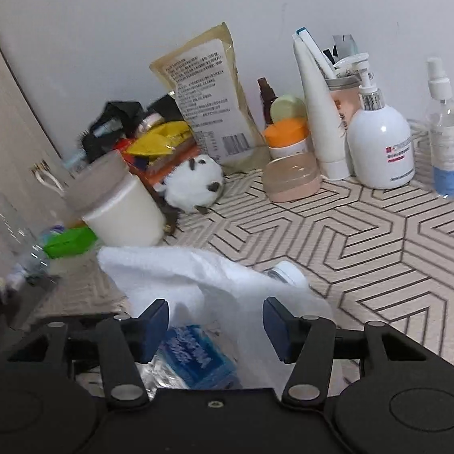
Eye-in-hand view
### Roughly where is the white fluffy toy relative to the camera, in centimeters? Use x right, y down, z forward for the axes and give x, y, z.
(-2.7, -7.7, 40.8)

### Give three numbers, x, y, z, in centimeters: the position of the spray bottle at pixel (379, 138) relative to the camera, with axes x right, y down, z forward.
(16.8, -10.3, 26.2)

